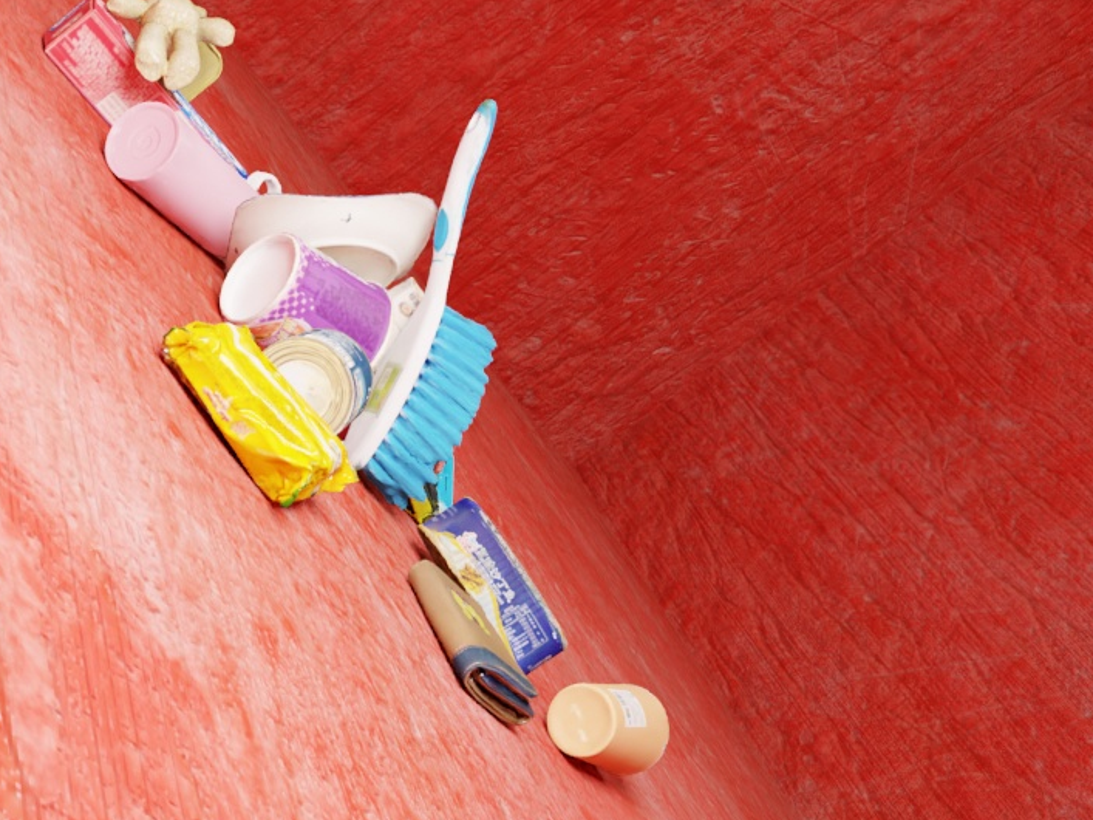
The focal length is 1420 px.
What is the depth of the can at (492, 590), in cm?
113.2
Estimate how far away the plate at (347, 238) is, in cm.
115.6
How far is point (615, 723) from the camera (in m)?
1.14
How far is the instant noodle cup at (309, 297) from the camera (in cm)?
108.7
